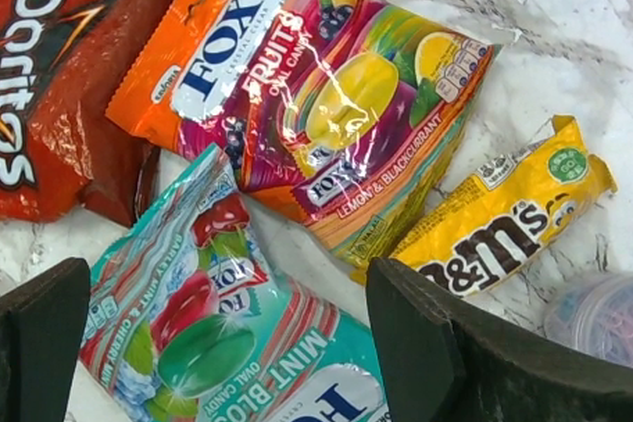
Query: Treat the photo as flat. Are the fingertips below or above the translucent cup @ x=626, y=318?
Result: above
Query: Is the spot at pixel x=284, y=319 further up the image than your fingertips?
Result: no
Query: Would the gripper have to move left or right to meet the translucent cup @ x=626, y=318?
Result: right
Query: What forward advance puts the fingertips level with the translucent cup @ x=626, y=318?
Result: 0.020 meters
